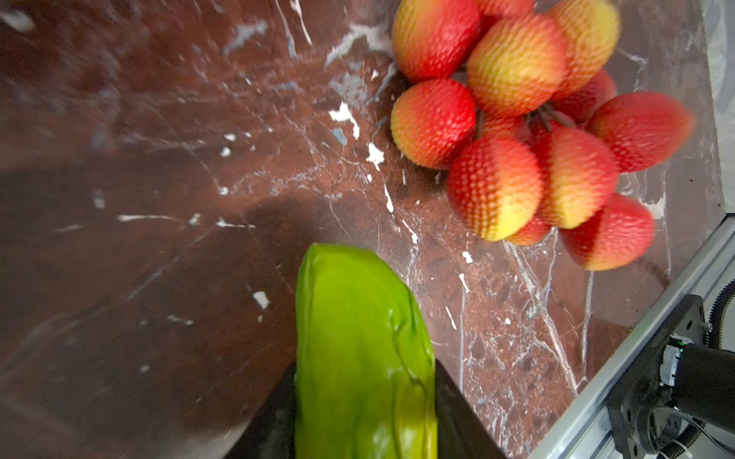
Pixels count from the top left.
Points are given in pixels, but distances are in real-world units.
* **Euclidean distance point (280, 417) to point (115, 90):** 4.5 in
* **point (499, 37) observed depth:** 3.9 in
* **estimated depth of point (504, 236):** 4.2 in
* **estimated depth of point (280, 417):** 2.7 in
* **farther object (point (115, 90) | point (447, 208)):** Point (447, 208)
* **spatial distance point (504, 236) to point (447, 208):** 2.0 in
